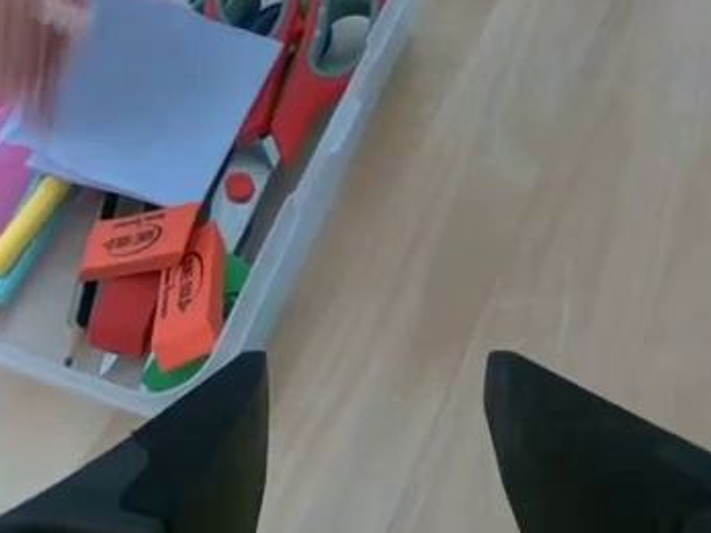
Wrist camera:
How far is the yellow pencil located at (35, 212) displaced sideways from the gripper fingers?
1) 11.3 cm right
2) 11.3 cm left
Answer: 2) 11.3 cm left
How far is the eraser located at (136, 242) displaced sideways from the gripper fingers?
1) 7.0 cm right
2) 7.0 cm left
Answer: 2) 7.0 cm left
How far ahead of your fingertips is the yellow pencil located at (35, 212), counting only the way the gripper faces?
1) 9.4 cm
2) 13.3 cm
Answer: 2) 13.3 cm
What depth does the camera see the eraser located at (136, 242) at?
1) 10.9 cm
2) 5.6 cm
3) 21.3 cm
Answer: 3) 21.3 cm
